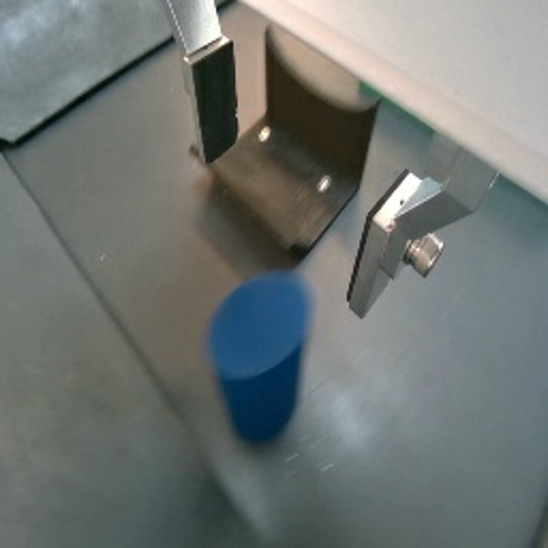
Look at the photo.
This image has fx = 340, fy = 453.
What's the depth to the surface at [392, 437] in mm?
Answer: ~229 mm.
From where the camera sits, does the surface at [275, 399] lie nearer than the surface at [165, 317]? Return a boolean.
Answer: True
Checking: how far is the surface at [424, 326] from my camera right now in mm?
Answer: ~262 mm.
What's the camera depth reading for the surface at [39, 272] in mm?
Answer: ~250 mm.
